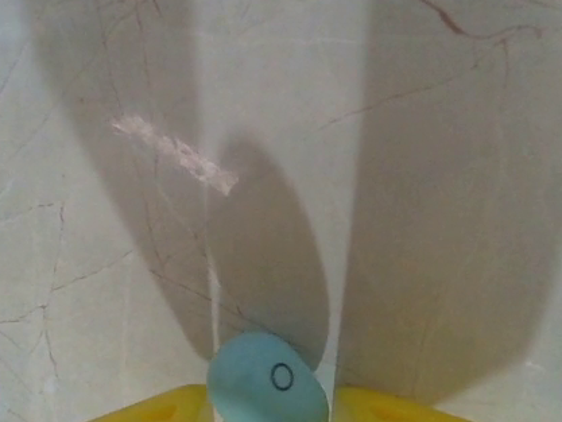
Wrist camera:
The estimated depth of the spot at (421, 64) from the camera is 0.069 metres.
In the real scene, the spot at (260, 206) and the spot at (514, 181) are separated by 0.036 metres, point to point.
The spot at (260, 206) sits 0.081 metres from the camera.
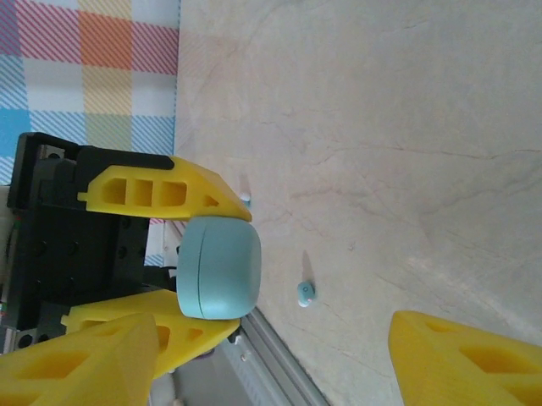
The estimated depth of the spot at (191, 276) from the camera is 0.115 metres.
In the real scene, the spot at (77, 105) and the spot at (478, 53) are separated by 0.660 metres, point to point.
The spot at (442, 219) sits 0.211 metres from the camera.
